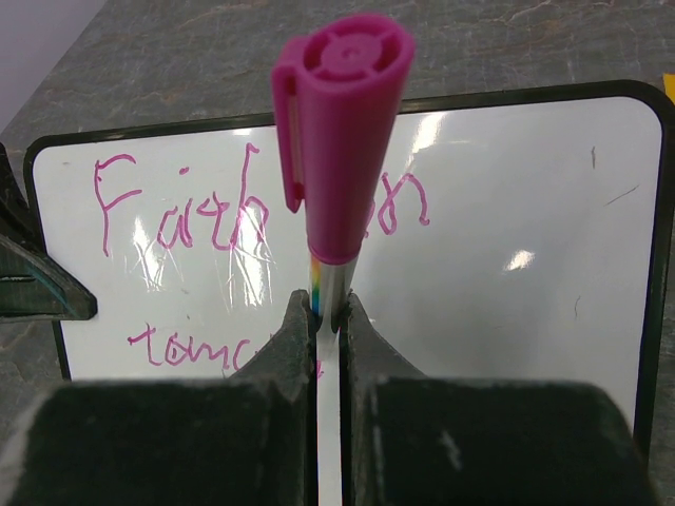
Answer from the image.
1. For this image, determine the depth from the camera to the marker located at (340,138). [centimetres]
around 5.0 cm
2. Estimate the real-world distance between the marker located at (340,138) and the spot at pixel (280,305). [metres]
around 0.153 m
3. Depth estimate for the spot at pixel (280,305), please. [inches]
around 7.7 in
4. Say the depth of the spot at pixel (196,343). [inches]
around 8.4 in
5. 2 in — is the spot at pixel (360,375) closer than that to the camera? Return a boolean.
false
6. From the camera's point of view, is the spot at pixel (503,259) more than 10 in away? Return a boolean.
false
